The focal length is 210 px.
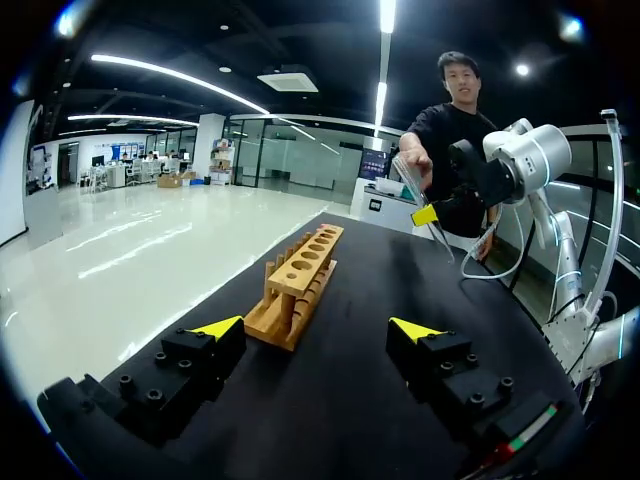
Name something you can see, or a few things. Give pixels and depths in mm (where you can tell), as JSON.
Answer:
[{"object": "tube", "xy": [425, 200]}, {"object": "rack", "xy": [301, 281], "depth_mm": 200}]

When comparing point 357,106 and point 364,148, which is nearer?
point 357,106

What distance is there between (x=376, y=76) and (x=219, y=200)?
4111mm

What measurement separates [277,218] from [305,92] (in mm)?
3033

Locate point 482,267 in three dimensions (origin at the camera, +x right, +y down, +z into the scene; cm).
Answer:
(59.1, 8.8, 62.4)

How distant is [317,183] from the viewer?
588.4 centimetres

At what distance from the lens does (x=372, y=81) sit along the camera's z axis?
9.641 ft

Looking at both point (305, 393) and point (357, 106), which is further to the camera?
point (357, 106)

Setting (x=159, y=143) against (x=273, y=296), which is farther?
(x=159, y=143)

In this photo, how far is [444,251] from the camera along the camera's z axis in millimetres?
738

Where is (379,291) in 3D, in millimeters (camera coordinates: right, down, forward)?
(102, 88, 375)

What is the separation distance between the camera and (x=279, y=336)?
217mm

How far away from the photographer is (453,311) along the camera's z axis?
334 millimetres

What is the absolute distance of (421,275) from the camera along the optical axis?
1.564ft

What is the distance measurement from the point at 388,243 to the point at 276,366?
590 mm

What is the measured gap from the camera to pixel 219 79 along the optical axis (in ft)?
9.933

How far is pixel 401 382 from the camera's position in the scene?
183 millimetres

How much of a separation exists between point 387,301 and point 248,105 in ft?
19.387
